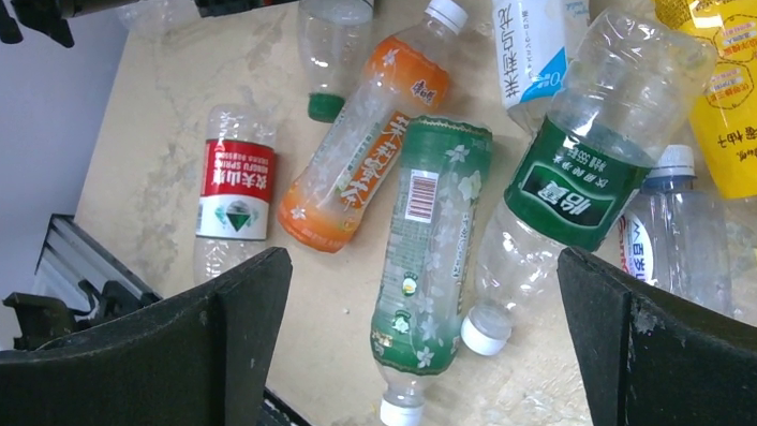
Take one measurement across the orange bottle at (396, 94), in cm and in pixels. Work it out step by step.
True size ≈ 21.3 cm
Opposite edges: (304, 243), (454, 2)
Size in the image = √((454 − 304)² + (243 − 2)²) = 284 px
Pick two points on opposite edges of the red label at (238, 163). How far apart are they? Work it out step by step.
True size ≈ 4.8 cm
Opposite edges: (236, 194), (241, 142)
Size in the image = √((241 − 236)² + (194 − 142)²) = 52 px
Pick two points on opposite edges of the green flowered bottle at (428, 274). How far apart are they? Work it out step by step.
True size ≈ 5.5 cm
Opposite edges: (384, 267), (463, 280)
Size in the image = √((463 − 384)² + (280 − 267)²) = 80 px
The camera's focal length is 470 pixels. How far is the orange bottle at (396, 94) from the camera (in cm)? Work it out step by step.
Distance from the camera = focal length × true size ÷ size in the image = 470 × 21.3 ÷ 284 = 35.2 cm
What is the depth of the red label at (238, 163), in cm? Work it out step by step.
Distance from the camera = focal length × true size ÷ size in the image = 470 × 4.8 ÷ 52 = 43.4 cm
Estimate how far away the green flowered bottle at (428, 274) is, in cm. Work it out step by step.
Distance from the camera = focal length × true size ÷ size in the image = 470 × 5.5 ÷ 80 = 32.3 cm
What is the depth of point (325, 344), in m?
0.418
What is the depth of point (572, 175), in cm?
23.7
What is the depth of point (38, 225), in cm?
67.4
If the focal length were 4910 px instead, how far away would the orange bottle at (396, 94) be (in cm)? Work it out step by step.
Distance from the camera = focal length × true size ÷ size in the image = 4910 × 21.3 ÷ 284 = 368.2 cm
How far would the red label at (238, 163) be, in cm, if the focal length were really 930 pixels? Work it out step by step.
Distance from the camera = focal length × true size ÷ size in the image = 930 × 4.8 ÷ 52 = 85.8 cm
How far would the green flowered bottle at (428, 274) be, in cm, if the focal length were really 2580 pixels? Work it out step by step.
Distance from the camera = focal length × true size ÷ size in the image = 2580 × 5.5 ÷ 80 = 177.4 cm
